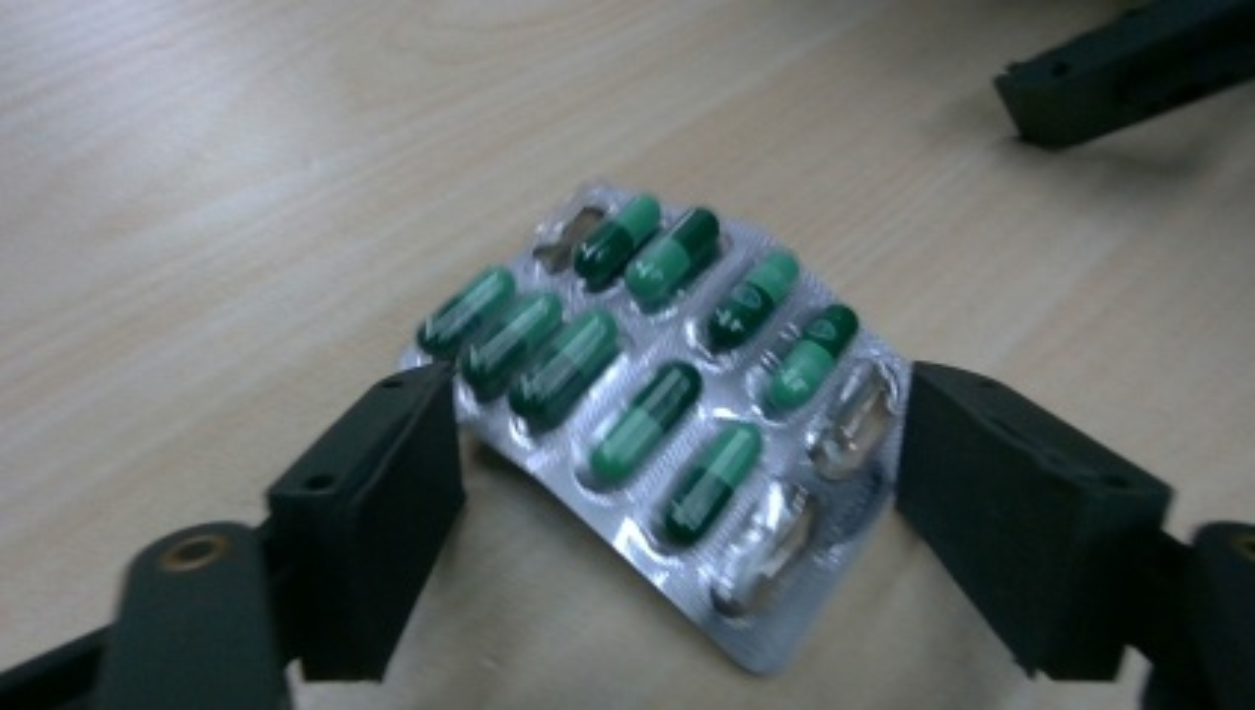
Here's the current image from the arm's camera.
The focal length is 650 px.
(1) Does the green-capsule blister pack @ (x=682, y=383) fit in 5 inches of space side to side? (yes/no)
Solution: Yes.
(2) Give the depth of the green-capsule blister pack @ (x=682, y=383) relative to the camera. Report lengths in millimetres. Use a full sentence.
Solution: In this image, the depth of the green-capsule blister pack @ (x=682, y=383) is roughly 106 millimetres.
